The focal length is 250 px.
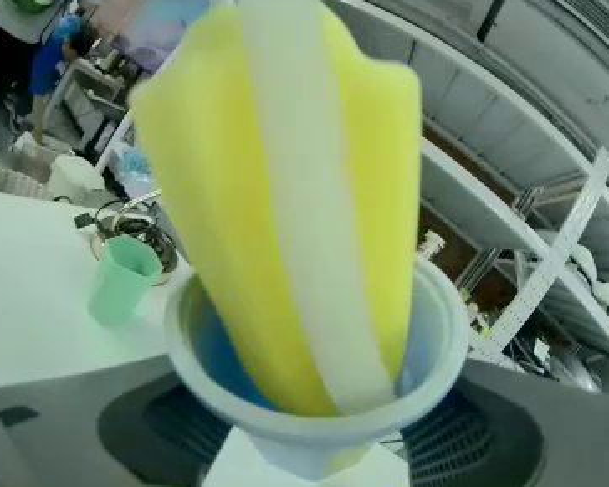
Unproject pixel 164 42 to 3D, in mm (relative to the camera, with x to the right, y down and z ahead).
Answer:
(-1021, -1406, 1370)

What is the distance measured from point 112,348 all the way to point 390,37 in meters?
1.456

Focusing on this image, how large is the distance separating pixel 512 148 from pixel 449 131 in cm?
43.0

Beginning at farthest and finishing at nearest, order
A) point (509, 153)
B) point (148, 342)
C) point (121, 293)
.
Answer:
point (509, 153) → point (148, 342) → point (121, 293)

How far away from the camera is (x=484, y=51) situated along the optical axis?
118.8 cm

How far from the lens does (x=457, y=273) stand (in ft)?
4.622

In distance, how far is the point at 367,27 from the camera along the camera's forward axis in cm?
98.8

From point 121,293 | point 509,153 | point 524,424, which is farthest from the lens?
point 509,153

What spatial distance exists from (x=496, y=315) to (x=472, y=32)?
1.856 meters

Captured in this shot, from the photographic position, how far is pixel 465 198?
2.988 ft

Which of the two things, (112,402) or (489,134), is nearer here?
(112,402)

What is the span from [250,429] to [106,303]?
30.3 cm

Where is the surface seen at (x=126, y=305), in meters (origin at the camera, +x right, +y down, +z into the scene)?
(-0.206, 0.073, 0.259)

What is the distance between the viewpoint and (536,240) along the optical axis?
736mm

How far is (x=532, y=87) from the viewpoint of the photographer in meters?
1.120

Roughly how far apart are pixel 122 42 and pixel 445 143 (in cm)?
262.7

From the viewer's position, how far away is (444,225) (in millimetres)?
1414

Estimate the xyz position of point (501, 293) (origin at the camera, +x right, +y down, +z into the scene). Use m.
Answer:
(1.230, 0.335, 1.326)

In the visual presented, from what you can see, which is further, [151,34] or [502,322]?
[151,34]

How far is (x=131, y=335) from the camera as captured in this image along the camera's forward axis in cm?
27.8

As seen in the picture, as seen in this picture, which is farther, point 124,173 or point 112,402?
point 124,173

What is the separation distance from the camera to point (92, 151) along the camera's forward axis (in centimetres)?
181.9

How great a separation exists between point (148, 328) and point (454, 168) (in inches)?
38.75
